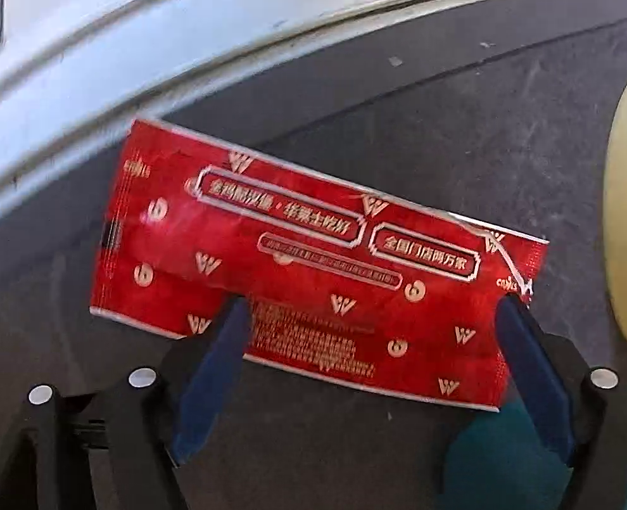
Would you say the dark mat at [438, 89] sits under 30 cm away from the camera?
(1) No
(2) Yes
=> 2
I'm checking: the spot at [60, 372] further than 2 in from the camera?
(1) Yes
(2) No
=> 1
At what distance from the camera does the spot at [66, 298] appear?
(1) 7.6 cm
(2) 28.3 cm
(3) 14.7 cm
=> 3
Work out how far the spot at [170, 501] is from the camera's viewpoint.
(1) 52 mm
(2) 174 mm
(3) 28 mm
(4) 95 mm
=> 1
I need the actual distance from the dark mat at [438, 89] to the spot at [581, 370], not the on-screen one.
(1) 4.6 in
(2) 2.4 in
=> 1
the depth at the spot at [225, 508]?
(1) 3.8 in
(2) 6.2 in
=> 2
